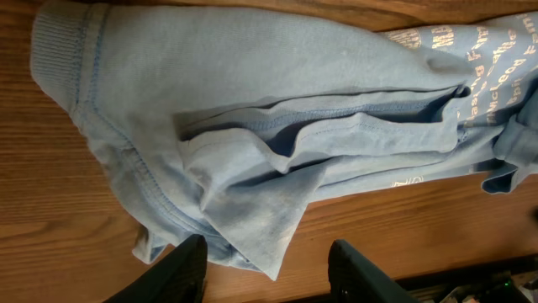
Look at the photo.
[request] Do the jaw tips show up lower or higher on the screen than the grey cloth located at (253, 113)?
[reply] In the image, the jaw tips appear lower than the grey cloth located at (253, 113).
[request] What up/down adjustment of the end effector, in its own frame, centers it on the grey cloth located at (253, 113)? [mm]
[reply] You'd move 24mm up.
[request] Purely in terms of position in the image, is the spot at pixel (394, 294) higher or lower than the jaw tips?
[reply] The spot at pixel (394, 294) is lower in the image.
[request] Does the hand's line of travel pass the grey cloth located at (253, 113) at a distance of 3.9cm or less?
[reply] yes
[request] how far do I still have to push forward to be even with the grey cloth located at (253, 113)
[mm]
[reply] 78mm in the pointing direction.
